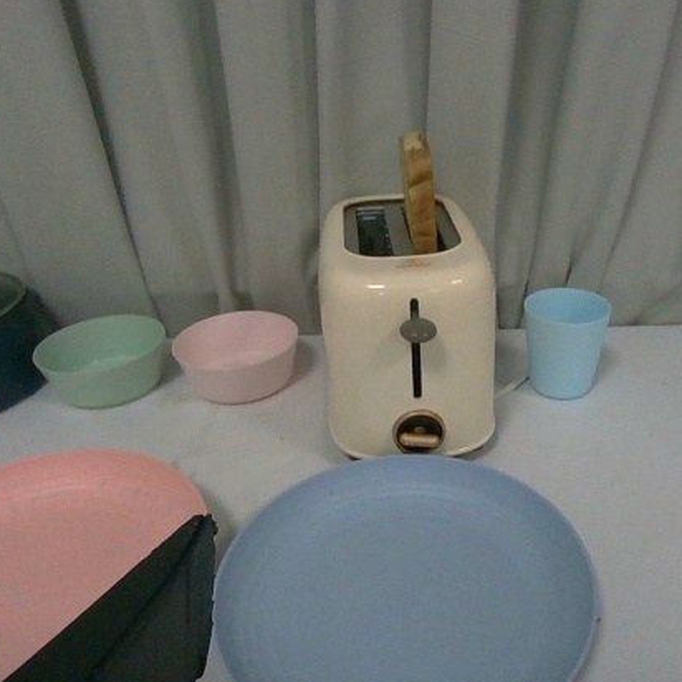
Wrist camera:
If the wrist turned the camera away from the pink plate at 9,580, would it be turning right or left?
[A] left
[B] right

B

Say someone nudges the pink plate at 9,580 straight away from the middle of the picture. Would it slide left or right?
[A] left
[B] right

A

